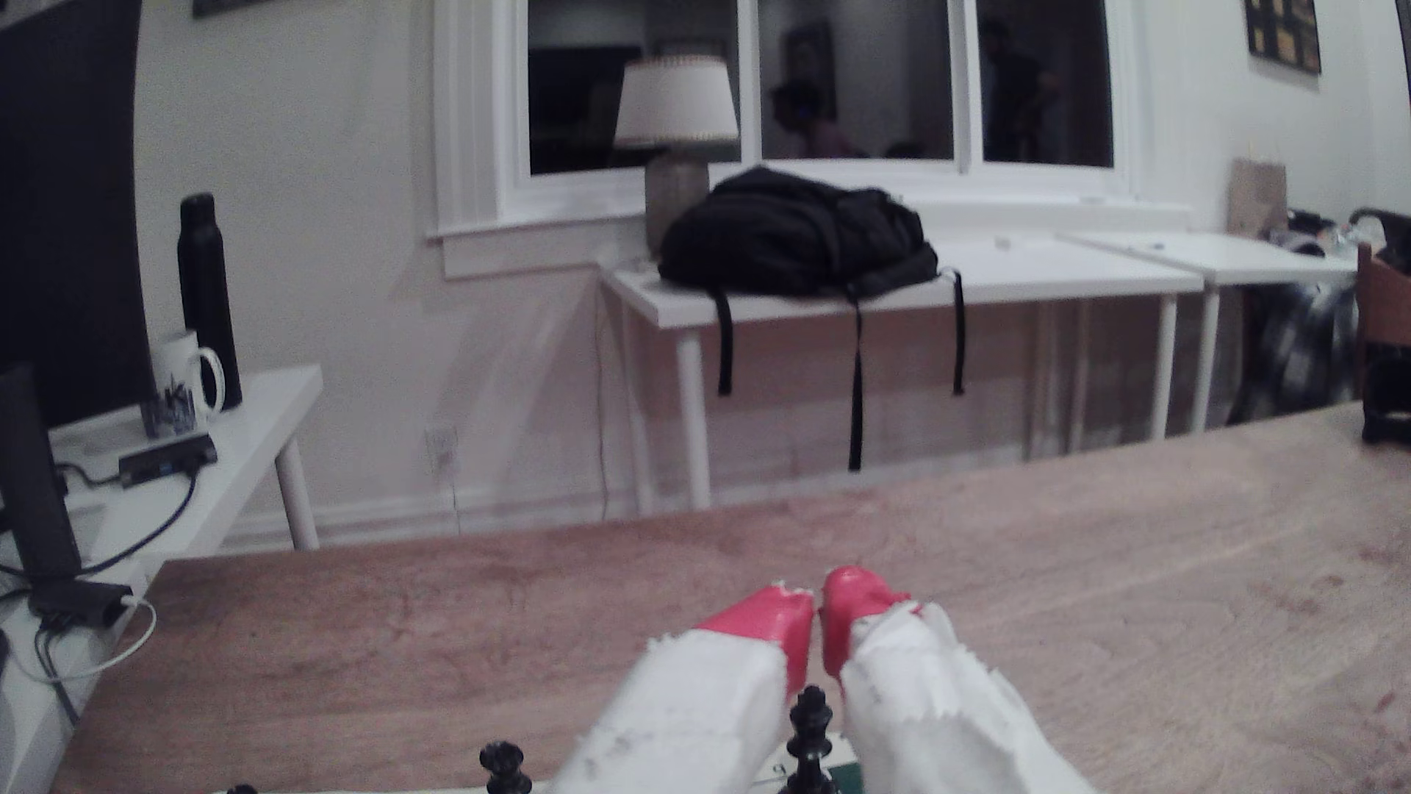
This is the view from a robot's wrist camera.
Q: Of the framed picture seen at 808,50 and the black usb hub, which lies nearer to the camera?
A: The black usb hub.
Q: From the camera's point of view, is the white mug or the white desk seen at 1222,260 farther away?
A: The white desk.
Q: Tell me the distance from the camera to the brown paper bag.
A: ~230.1 cm.
